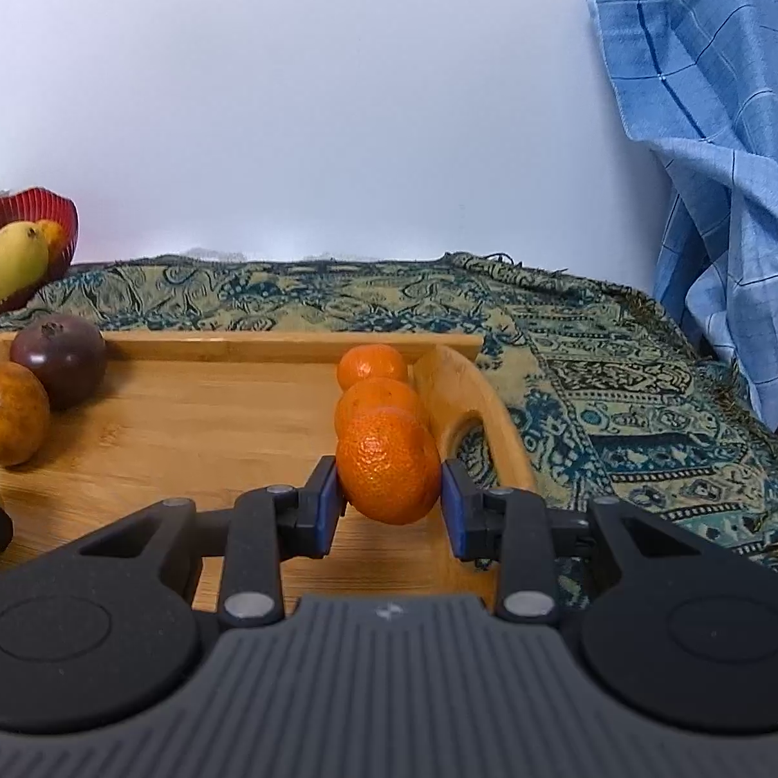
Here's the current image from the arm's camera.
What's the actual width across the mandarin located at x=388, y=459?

3.0 cm

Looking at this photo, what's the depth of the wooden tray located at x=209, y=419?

24.4 cm

